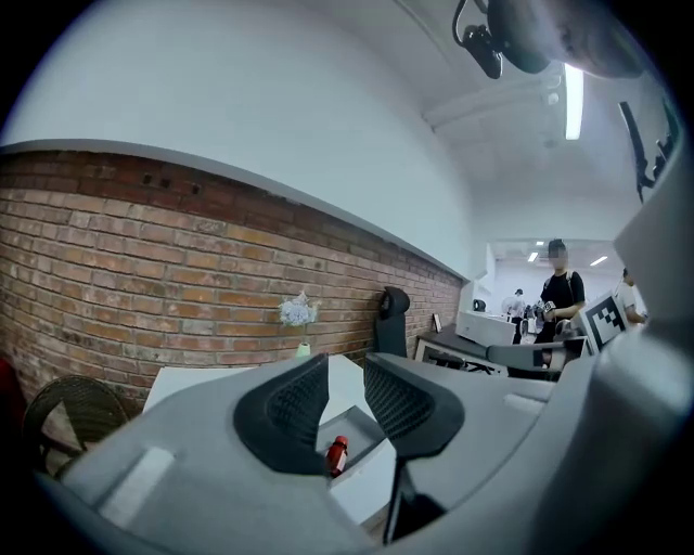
what is distance of the spot at pixel (x=428, y=210) to the camera Answer: About 110.0 cm.
what is distance of the spot at pixel (x=320, y=315) to the camera Answer: About 74.3 cm.
what is distance of the spot at pixel (x=264, y=141) to the camera Answer: About 40.7 cm.
